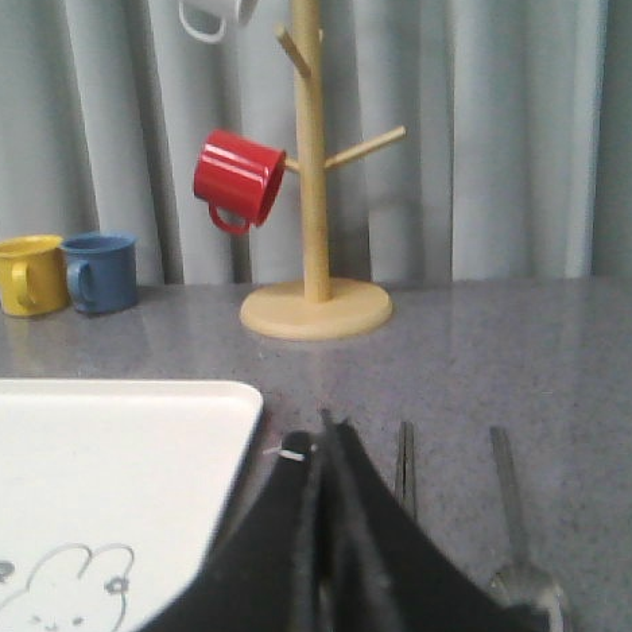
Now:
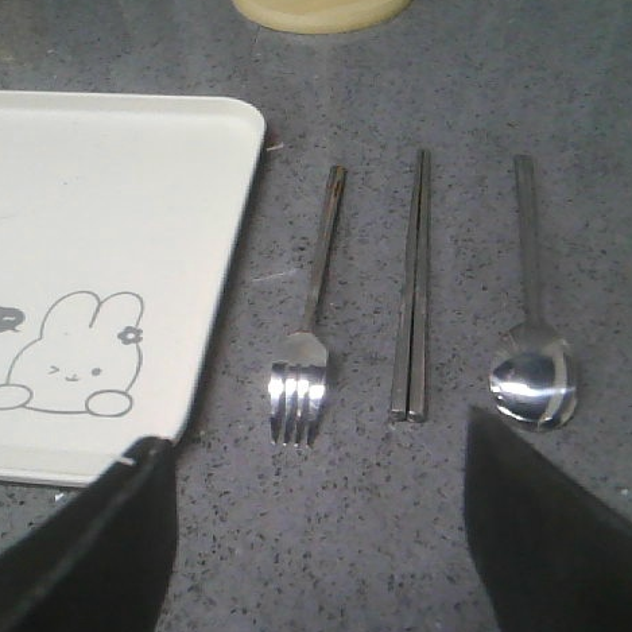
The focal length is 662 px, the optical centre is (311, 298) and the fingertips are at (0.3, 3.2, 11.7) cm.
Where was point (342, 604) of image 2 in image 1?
out of view
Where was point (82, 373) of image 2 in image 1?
[63, 623]
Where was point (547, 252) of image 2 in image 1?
[529, 507]
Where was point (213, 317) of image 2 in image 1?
[201, 566]
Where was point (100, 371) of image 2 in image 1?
[81, 620]
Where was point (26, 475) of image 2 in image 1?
out of view
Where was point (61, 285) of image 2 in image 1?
[55, 539]
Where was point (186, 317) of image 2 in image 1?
[175, 567]
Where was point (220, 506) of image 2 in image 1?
out of view
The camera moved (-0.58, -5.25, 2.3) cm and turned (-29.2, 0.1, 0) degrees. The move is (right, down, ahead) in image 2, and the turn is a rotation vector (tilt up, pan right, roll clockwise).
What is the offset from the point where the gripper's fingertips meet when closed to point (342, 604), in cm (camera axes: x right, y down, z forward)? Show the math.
Same point in image 1: out of view, so can't triangulate
Depth by eye ≈ 23.3 cm
Right of the camera = (x − centre x) × depth / focal length = (342 − 311) × 23.3 / 662 = 1.1 cm
Down from the camera = (y − centre y) × depth / focal length = (604 − 298) × 23.3 / 662 = 10.8 cm
From the fingertips = (right, down, depth) − fingertips = (1.1, 10.8, 23.3) − (0.3, 3.2, 11.7) = (0.8, 7.6, 11.6) cm
Would closing now pinch that exact spot? no
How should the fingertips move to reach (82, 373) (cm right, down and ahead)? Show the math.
Same point in image 1: (63, 623)
Lens distortion: small
Without the rotation = (63, 623) rotated by (29.2, -0.1, 0) degrees = (87, 263)
Parallax in y = 263 − 373 = -110 px
Pixels from centre = 263 − 298 = -35 px
Depth = (focal length × move down − pixels from centre × move ahead) / parallax = (662 × (-5.25) − (-35) × 2.3) / (-110) = (-3475.5 − (-80.5)) / (-110) = -3395 / (-110) = 30.9 cm
Right of the camera = (x − centre x) × depth / focal length = (82 − 311) × 30.9 / 662 = -10.7 cm
Down from the camera = (y − centre y) × depth / focal length = (373 − 298) × 30.9 / 662 = 3.5 cm
From the fingertips = (right, down, depth) − fingertips = (-10.7, 3.5, 30.9) − (0.3, 3.2, 11.7) = (-11.0, 0.3, 19.2) cm
Would closing now pinch that exact spot? no
